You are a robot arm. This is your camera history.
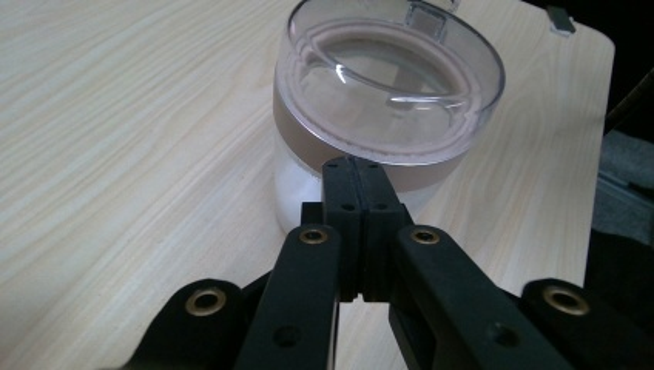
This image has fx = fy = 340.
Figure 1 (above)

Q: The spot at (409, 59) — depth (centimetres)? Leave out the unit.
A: 14.0
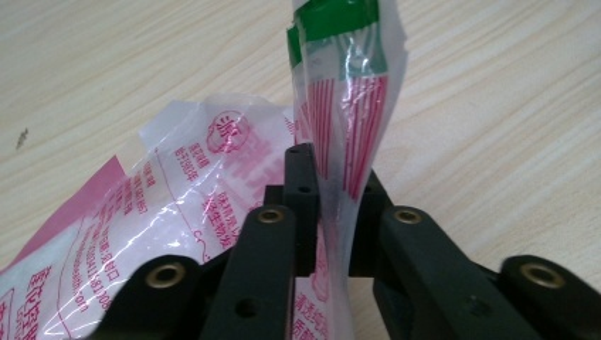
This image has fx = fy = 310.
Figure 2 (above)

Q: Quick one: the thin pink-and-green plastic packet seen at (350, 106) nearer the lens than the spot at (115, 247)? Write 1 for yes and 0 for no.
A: 1
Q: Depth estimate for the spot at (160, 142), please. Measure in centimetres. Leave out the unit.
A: 17.2
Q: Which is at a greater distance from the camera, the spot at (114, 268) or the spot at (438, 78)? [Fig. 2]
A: spot at (438, 78)
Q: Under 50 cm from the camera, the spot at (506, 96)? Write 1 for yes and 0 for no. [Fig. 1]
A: 1
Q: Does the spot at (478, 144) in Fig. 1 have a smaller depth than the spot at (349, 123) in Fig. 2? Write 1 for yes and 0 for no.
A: 0
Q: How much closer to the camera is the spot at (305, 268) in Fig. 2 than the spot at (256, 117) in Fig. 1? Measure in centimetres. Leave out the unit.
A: 14.9
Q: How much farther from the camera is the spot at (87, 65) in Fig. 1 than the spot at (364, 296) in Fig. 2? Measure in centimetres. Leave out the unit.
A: 12.1
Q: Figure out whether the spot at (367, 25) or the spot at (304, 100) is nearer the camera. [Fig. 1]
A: spot at (304, 100)
